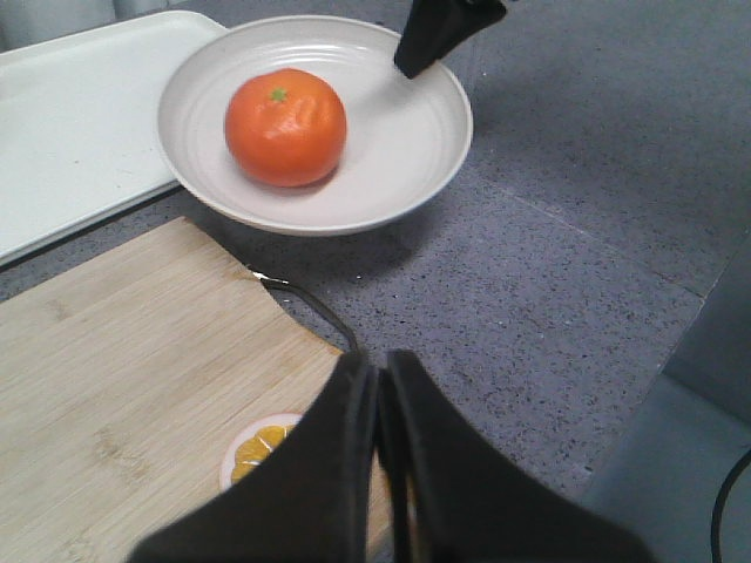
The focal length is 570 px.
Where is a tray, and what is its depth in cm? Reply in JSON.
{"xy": [69, 129], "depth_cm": 47.3}
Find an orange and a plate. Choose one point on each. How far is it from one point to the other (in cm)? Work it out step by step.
Orange: pixel (286, 126), depth ≈ 32.9 cm
Plate: pixel (399, 154), depth ≈ 38.5 cm
Gap across the image ≈ 6.7 cm
Depth gap = 38.5 − 32.9 = 5.6 cm
Distance = √(gap across the image² + depth gap²) = √(6.7² + 5.6²) = 8.7 cm
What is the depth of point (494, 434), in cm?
30.8
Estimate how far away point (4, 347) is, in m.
0.308
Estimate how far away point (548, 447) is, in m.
0.305
